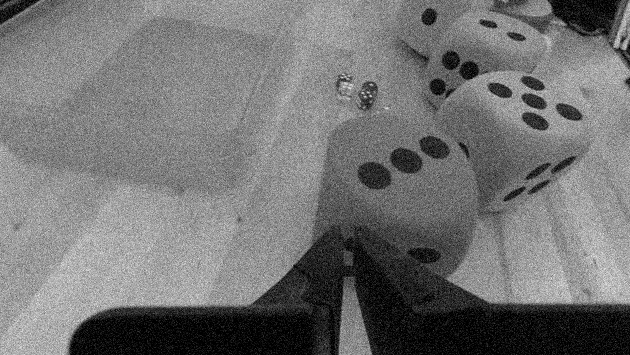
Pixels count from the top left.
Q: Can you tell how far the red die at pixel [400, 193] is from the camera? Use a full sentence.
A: The red die at pixel [400, 193] sits 15.6 cm from the camera.
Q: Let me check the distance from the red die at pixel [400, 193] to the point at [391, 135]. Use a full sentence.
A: The red die at pixel [400, 193] and the point at [391, 135] sit about 3.9 cm from each other.
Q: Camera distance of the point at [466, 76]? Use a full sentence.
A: The point at [466, 76] sits 28.9 cm from the camera.
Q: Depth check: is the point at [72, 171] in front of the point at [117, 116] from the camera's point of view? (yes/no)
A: yes
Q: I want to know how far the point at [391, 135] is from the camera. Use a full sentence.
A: Relative to the camera, the point at [391, 135] sits at a depth of 17.9 cm.
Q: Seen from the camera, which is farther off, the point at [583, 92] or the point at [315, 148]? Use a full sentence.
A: In this photo, of the point at [583, 92] and the point at [315, 148], the more distant one is the point at [583, 92].
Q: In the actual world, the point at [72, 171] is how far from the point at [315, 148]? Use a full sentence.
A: A straight line from the point at [72, 171] to the point at [315, 148] would be 18.6 cm long.
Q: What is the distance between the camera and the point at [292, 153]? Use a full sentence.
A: Measured from the camera, the point at [292, 153] is 27.1 cm away.
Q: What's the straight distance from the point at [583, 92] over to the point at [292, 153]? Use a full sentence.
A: A string stretched from the point at [583, 92] to the point at [292, 153] would measure 37.5 cm.
